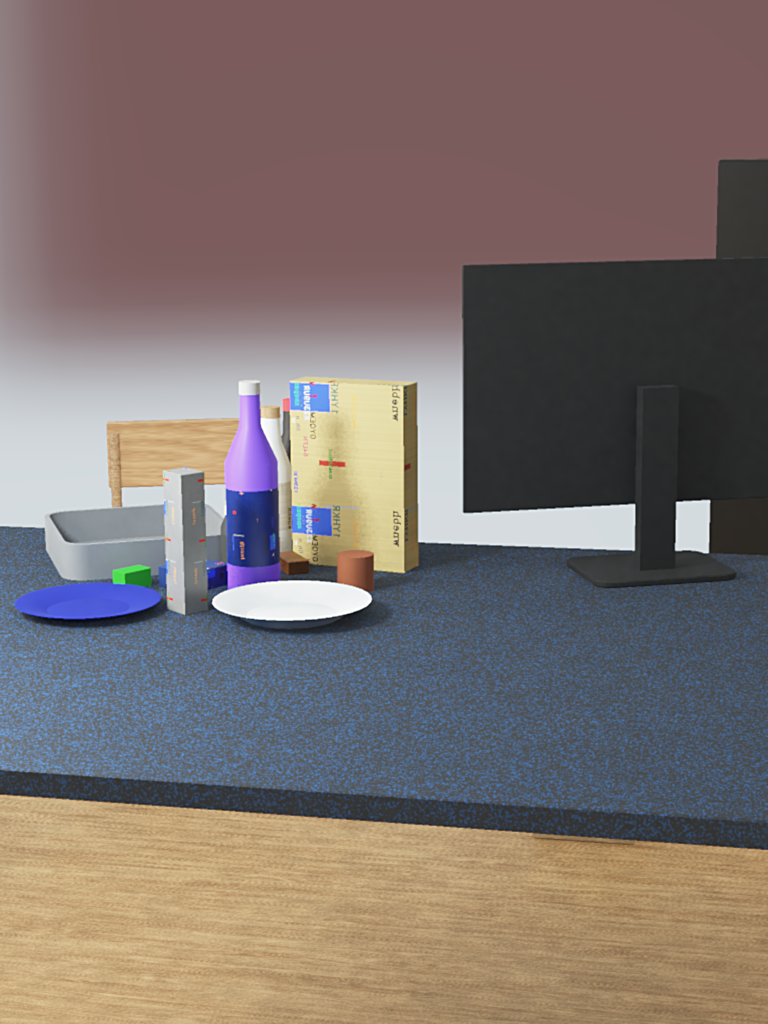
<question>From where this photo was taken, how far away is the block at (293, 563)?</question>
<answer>~2.78 meters</answer>
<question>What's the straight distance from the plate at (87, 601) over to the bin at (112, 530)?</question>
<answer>~0.42 meters</answer>
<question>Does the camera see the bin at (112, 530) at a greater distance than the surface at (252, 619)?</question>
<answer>Yep</answer>
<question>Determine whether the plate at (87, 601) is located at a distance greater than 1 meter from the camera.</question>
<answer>Yep</answer>
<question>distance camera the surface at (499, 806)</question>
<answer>~1.83 meters</answer>
